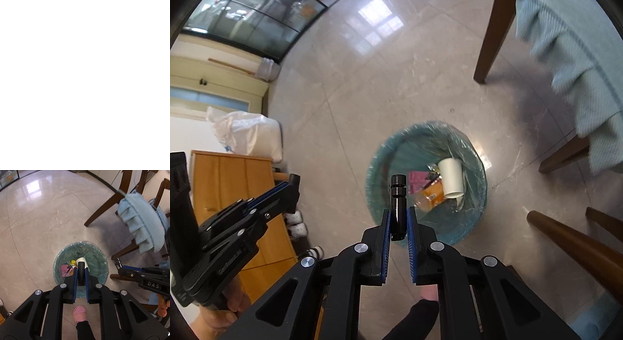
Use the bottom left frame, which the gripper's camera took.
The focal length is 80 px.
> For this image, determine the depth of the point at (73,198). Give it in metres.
Depth: 0.713 metres.
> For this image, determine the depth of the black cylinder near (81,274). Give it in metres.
Depth: 0.116 metres.
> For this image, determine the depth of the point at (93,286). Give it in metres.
Depth: 0.083 metres.
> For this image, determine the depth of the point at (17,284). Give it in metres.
Depth: 0.454 metres.
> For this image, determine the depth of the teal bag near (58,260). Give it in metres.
Depth: 0.334 metres.
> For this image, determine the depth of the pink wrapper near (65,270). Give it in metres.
Depth: 0.512 metres.
